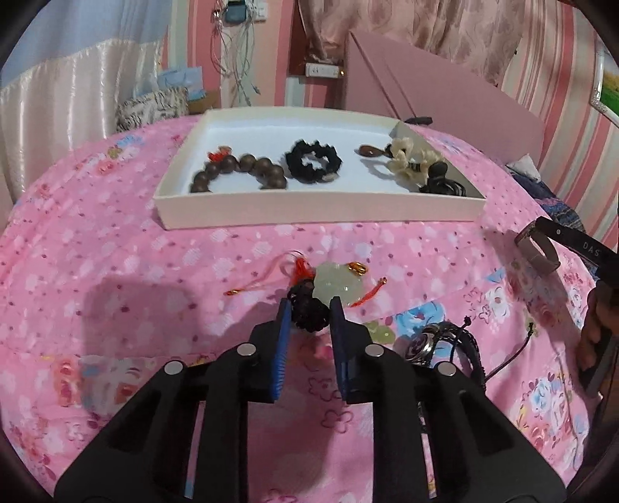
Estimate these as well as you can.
Relative to the camera, is the spot at (330, 197) farther off than the spot at (483, 201)?
no

I want to know how far the spot at (268, 83) is from the camera. [meters]
0.853 m

I want the one farther from the camera, the spot at (158, 130) or the spot at (314, 44).
the spot at (314, 44)

